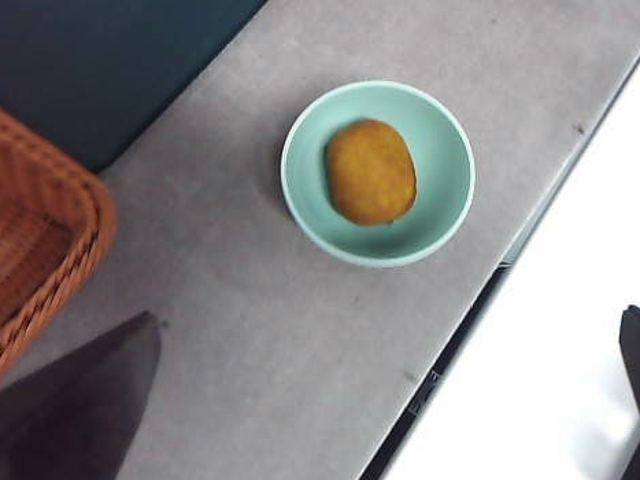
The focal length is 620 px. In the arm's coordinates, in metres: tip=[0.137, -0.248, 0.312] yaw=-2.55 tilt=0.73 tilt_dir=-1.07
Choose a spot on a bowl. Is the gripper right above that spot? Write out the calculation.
Bowl: at (432, 133)
Spot straight below the gripper: (360, 391)
Error right in the image ≈ 0.046 m
Error up in the image ≈ 0.161 m
Image right, in the arm's axes = (cos(yaw), sin(yaw)) = (cos(-2.55), sin(-2.55)) = (-0.830, -0.558)
Image up, in the arm's axes = (-sin(yaw), cos(yaw)) = (0.558, -0.830)
Move = error right × image right + error up × image up = 0.046 × (-0.830, -0.558) + 0.161 × (0.558, -0.830) = (0.052, -0.159) m
Goal = tip + move = (0.137, -0.248) + (0.052, -0.159) = (0.189, -0.407) m
Distance to move = √(0.052² + (-0.159)²) = 0.167 m
Lined up (within 0.02 m)? 0.167 ≥ 0.02, so no
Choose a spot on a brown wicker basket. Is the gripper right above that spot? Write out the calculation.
Brown wicker basket: at (30, 216)
Spot straight below the gripper: (360, 391)
Error right in the image ≈ -0.210 m
Error up in the image ≈ 0.106 m
Image right, in the arm's axes = (cos(yaw), sin(yaw)) = (cos(-2.55), sin(-2.55)) = (-0.830, -0.558)
Image up, in the arm's axes = (-sin(yaw), cos(yaw)) = (0.558, -0.830)
Move = error right × image right + error up × image up = -0.210 × (-0.830, -0.558) + 0.106 × (0.558, -0.830) = (0.233, 0.029) m
Goal = tip + move = (0.137, -0.248) + (0.233, 0.029) = (0.370, -0.219) m
Distance to move = √(0.233² + 0.029²) = 0.235 m
Lined up (within 0.02 m)? 0.235 ≥ 0.02, so no
